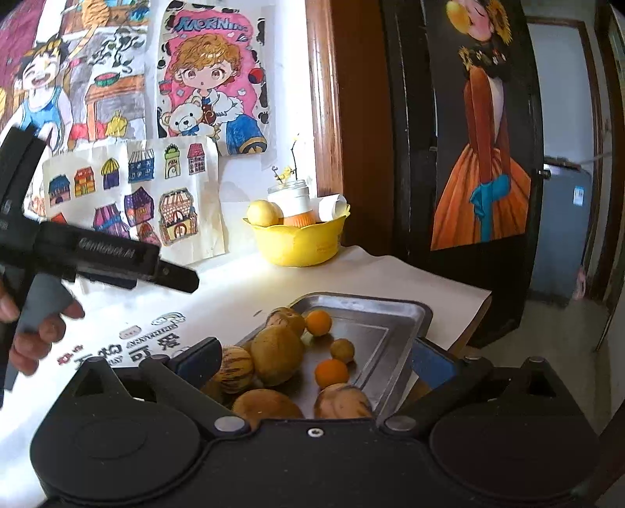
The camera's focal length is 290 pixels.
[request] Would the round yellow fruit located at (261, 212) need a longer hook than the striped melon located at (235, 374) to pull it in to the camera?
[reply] yes
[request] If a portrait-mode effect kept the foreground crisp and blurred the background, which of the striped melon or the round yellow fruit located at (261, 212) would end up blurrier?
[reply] the round yellow fruit
